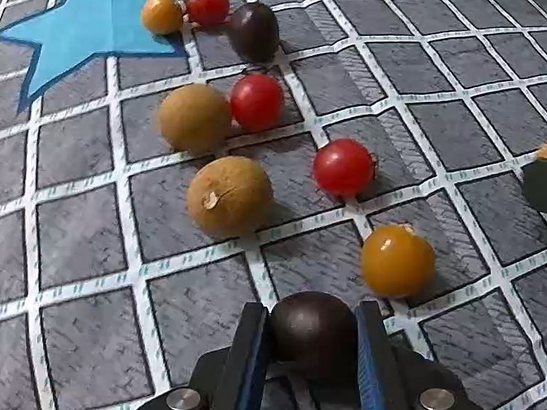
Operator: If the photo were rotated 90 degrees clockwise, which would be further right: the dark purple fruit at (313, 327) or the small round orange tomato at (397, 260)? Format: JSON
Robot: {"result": "the small round orange tomato"}
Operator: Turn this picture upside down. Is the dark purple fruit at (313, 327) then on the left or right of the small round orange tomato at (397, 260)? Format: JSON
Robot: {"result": "right"}
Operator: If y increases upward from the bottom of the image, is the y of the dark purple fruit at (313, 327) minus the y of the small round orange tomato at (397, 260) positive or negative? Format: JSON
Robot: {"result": "negative"}
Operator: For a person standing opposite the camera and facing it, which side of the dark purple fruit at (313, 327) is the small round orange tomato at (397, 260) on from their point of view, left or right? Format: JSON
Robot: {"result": "left"}
